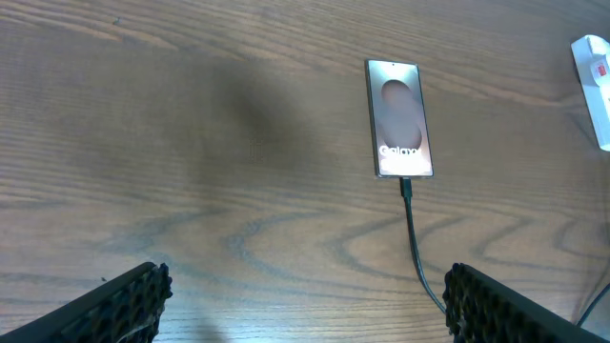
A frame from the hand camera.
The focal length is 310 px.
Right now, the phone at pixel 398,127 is 34.3 centimeters from the gripper tips.
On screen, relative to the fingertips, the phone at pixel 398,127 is higher.
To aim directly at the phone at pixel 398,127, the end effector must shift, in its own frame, down.
